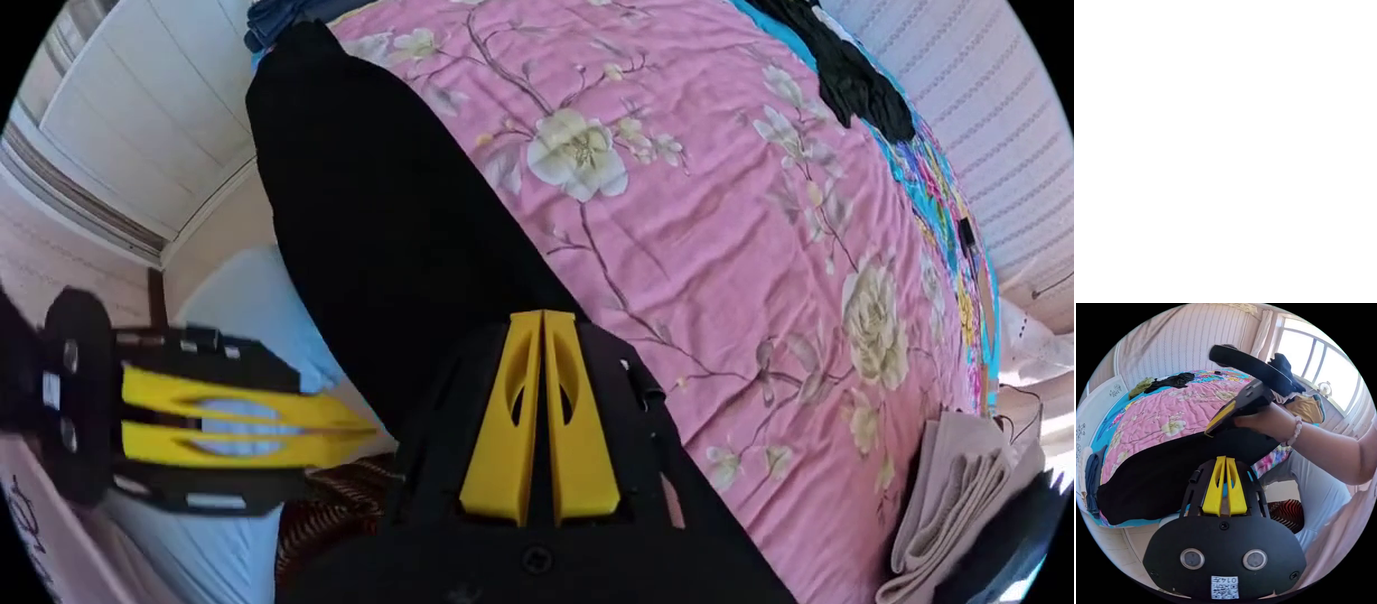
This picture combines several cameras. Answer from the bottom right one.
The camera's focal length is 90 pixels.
The depth of the bed at (1170, 406) is 447 mm.
Point (1156, 440) is at a depth of 302 mm.
Point (1210, 391) appears at a camera distance of 630 mm.
The camera sees point (1277, 515) at a depth of 317 mm.
The direct distance between point (1201, 408) and the bed at (1170, 406) works out to 220 mm.
In this image, the depth of point (1269, 456) is roughly 406 mm.
